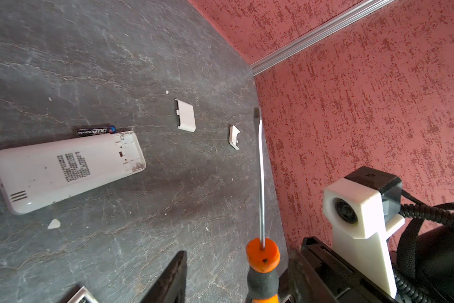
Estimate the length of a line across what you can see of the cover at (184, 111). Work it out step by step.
Physical span ≈ 5.4 cm
Edge pixels: (183, 101), (187, 130)
Apparent span = √((187 - 183)² + (130 - 101)²) = 29 px
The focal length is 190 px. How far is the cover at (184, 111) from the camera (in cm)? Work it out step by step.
Depth = focal length · physical span / apparent span = 190 · 5.4 / 29 = 35.4 cm
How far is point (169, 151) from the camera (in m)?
0.322
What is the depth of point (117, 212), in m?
0.231
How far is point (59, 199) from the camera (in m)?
0.179
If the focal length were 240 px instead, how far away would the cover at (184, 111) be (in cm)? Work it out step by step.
Depth = focal length · physical span / apparent span = 240 · 5.4 / 29 = 44.7 cm
